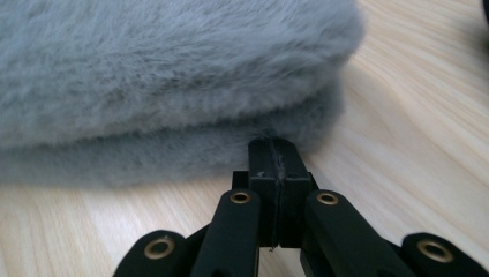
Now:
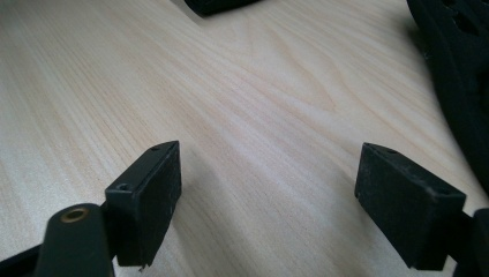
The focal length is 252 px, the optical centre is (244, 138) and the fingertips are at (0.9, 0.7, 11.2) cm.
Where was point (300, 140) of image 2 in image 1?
[355, 176]
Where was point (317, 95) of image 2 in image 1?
[374, 125]
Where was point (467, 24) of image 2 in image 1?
out of view
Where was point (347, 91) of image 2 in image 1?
[407, 121]
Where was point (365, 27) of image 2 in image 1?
[429, 42]
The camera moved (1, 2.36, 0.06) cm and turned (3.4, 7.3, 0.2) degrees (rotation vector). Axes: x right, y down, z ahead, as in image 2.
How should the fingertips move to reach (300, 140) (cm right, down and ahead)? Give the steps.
In image 1: (355, 176)
Lens distortion: small
Without the rotation = (355, 176) rotated by (-3.4, -7.3, -0.2) degrees = (320, 189)
Parallax in y = 189 − 140 = 49 px
Pixels from centre = 189 − 138 = 51 px
Depth = (focal length × move down − pixels from centre × move ahead) / parallax = (252 × 2.36 − 51 × 0.06) / 49 = (594.72 − 3.06) / 49 = 591.66 / 49 = 12.1 cm
Right of the camera = (x − centre x) × depth / focal length = (300 − 244) × 12.1 / 252 = 2.7 cm
Down from the camera = (y − centre y) × depth / focal length = (140 − 138) × 12.1 / 252 = 0.1 cm
Offset = (right, down, depth) − fingertips = (2.7, 0.1, 12.1) − (0.9, 0.7, 11.2) = (1.8, -0.6, 0.9) cm
If I closed now, would that point be between the fingertips? maybe
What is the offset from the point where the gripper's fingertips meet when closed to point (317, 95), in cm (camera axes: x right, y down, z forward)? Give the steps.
In image 1: (374, 125)
Lens distortion: small
Without the rotation = (374, 125) rotated by (-3.4, -7.3, -0.2) degrees = (336, 140)
Parallax in y = 140 − 95 = 45 px
Pixels from centre = 140 − 138 = 2 px
Depth = (focal length × move down − pixels from centre × move ahead) / parallax = (252 × 2.36 − 2 × 0.06) / 45 = (594.72 − 0.12) / 45 = 594.6 / 45 = 13.2 cm
Right of the camera = (x − centre x) × depth / focal length = (317 − 244) × 13.2 / 252 = 3.8 cm
Down from the camera = (y − centre y) × depth / focal length = (95 − 138) × 13.2 / 252 = -2.3 cm
Offset = (right, down, depth) − fingertips = (3.8, -2.3, 13.2) − (0.9, 0.7, 11.2) = (2.9, -3.0, 2.0) cm
If I closed now, would that point be between the fingertips? no
